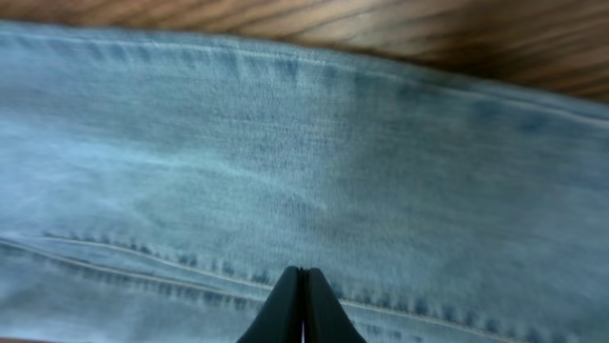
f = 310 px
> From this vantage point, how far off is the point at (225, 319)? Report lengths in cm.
23.0 cm
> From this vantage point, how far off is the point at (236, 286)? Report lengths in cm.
21.3 cm
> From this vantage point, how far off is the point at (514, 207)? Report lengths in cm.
12.8 cm
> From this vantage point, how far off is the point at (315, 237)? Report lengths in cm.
17.1 cm
